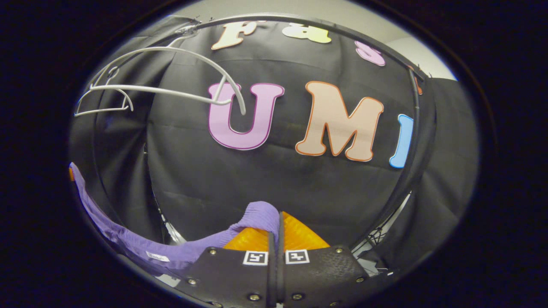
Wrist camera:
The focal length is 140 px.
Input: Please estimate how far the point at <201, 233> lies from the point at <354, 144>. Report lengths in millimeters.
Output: 897
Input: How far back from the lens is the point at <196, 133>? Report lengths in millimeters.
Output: 463
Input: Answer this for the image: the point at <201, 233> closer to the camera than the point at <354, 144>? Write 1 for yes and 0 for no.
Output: 0
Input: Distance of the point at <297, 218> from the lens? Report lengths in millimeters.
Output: 551
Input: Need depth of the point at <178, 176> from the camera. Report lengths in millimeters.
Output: 475
